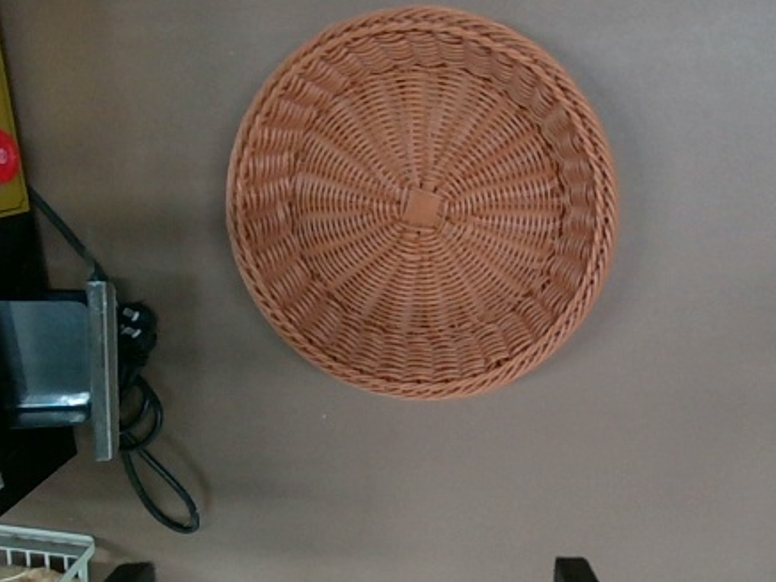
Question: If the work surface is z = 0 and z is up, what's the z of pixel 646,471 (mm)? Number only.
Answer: 0

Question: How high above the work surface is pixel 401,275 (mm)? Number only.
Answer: 16

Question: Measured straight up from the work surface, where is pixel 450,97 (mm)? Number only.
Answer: 16

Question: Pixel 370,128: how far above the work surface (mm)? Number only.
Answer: 16

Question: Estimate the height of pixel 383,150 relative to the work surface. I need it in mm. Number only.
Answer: 16

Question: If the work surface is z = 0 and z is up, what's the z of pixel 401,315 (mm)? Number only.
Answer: 15

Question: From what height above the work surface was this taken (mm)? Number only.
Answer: 563

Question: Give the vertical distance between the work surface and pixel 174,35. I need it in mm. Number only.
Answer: 0

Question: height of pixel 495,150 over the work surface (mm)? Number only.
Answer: 17

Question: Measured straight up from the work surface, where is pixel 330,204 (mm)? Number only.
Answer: 15

